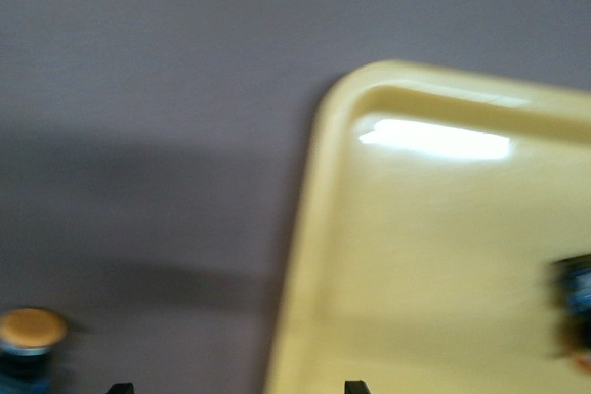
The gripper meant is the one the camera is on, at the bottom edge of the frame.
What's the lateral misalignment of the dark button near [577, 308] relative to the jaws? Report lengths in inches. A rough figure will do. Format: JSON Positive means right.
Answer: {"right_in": 9}
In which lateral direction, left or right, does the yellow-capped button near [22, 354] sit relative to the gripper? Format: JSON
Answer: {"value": "left"}
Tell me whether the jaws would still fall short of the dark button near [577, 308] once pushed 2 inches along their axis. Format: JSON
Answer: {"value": true}
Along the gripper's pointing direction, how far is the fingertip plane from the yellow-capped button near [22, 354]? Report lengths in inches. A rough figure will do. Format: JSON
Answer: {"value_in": 4}
